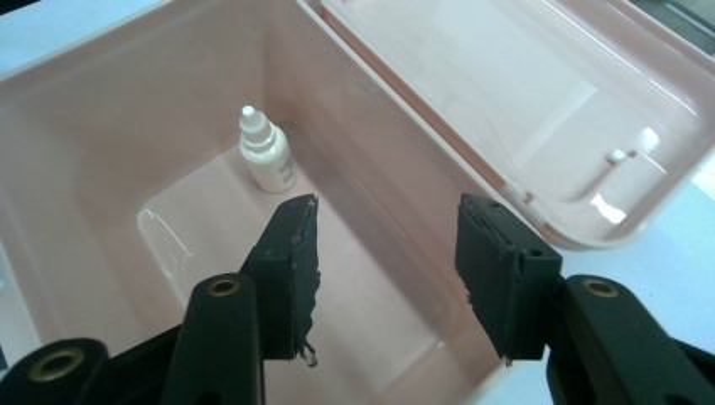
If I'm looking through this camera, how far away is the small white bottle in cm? Maybe 22.1cm.
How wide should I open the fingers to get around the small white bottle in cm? I'd put it at 2.8cm.
